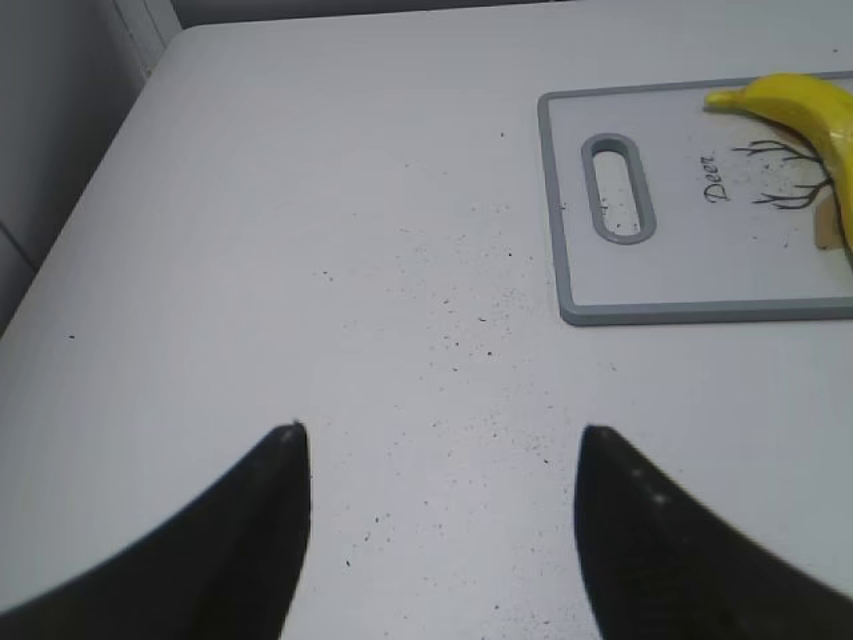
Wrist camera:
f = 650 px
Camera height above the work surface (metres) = 0.333
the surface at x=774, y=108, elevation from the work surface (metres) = 0.023
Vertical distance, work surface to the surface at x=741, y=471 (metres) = 0.000
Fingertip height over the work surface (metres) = 0.219
